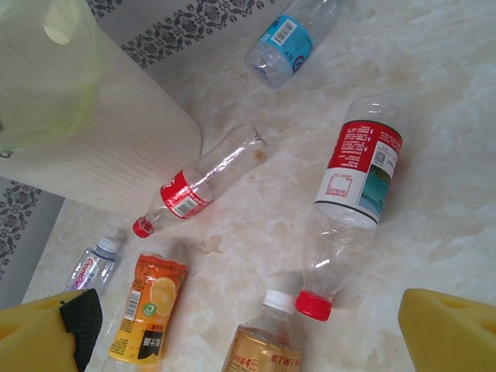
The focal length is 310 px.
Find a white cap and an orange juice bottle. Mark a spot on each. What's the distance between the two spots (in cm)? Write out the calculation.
White cap: at (276, 298), depth ≈ 28.8 cm
Orange juice bottle: at (135, 350), depth ≈ 34.9 cm
Difference across the image ≈ 17.8 cm
Depth difference = 34.9 - 28.8 = 6.1 cm
Straight-line distance = √(difference across the image² + depth difference²) = √(17.8² + 6.1²) = 18.8 cm
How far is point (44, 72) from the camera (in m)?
0.315
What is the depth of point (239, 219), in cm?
41.4
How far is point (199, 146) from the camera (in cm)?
52.6
